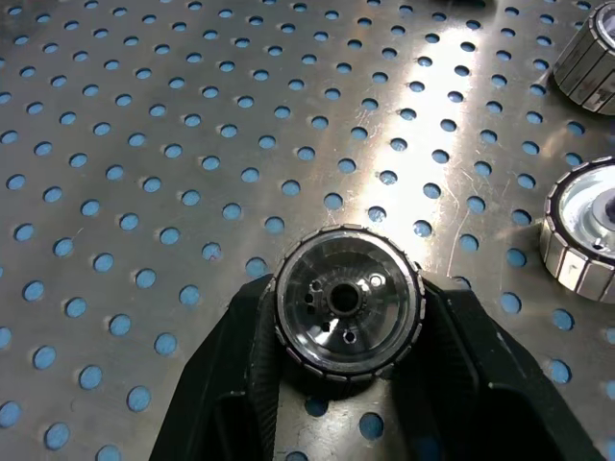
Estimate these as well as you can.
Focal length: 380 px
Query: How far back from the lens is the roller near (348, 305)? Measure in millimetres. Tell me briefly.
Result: The roller near (348, 305) sits 97mm from the camera.
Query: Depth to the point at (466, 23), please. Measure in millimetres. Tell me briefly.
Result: The distance between the lens and the point at (466, 23) is 161mm.
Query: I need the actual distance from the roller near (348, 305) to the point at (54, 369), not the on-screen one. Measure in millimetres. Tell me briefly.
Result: The distance of the roller near (348, 305) from the point at (54, 369) is about 83mm.
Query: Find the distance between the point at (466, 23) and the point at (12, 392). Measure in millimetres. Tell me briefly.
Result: Taking depth into account, the point at (466, 23) and the point at (12, 392) are 210mm apart.
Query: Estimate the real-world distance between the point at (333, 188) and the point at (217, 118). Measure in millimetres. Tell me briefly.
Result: As the crow flies, the point at (333, 188) to the point at (217, 118) is 52mm.
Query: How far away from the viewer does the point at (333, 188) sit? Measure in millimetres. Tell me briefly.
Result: From the viewpoint of this photo, the point at (333, 188) is 125mm away.
